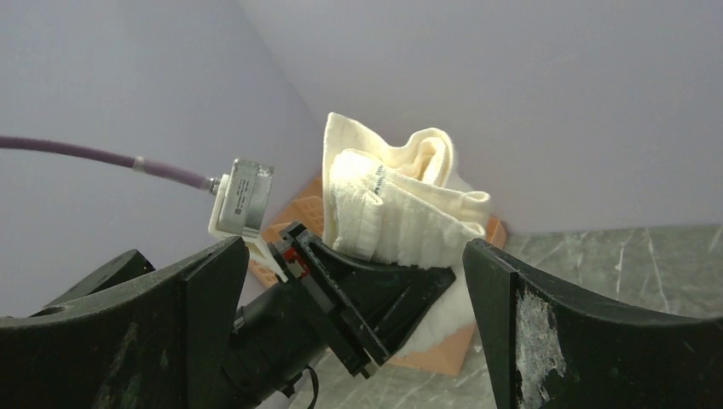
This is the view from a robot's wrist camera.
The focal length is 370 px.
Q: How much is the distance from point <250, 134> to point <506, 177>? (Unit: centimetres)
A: 50.3 centimetres.
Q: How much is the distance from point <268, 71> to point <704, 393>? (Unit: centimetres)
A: 84.3 centimetres.
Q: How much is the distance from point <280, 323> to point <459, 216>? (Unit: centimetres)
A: 12.5 centimetres.
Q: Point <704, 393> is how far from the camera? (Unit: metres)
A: 0.046 metres.
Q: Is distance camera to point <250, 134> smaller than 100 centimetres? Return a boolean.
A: True
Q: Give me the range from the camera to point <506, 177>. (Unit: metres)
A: 0.687 metres.
